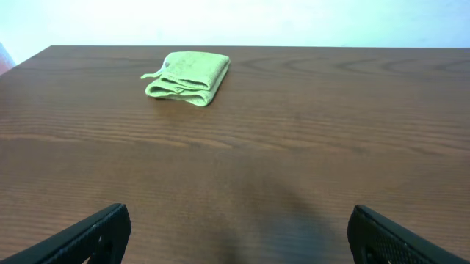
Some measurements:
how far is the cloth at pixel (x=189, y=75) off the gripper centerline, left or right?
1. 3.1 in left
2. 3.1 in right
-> 1. 3.1 in left
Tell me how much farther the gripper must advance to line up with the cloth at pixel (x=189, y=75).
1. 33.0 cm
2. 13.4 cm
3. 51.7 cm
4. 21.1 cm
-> 1. 33.0 cm
